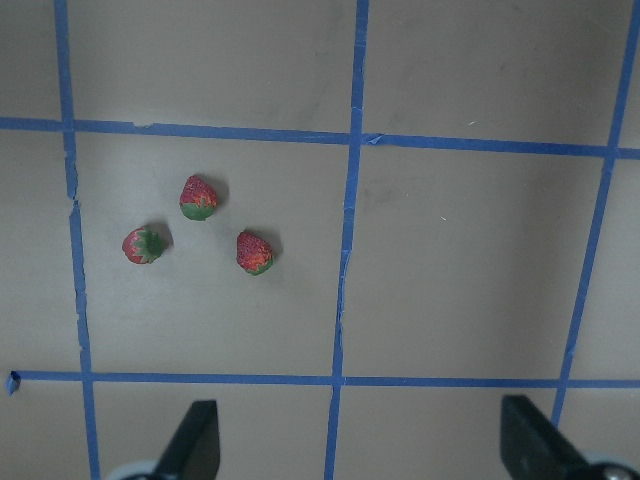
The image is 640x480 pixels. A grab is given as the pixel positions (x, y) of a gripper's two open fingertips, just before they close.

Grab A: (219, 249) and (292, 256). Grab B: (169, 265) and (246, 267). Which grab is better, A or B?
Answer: A

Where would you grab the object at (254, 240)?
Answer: [[224, 242], [285, 259]]

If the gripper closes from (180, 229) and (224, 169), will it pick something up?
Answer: Yes

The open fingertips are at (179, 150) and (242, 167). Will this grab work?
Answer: No

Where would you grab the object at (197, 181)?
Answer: [[177, 170], [222, 221]]

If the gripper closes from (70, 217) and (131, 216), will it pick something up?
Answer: No

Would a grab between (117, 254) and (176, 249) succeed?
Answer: Yes

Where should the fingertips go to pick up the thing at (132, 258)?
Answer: [[125, 220], [167, 265]]

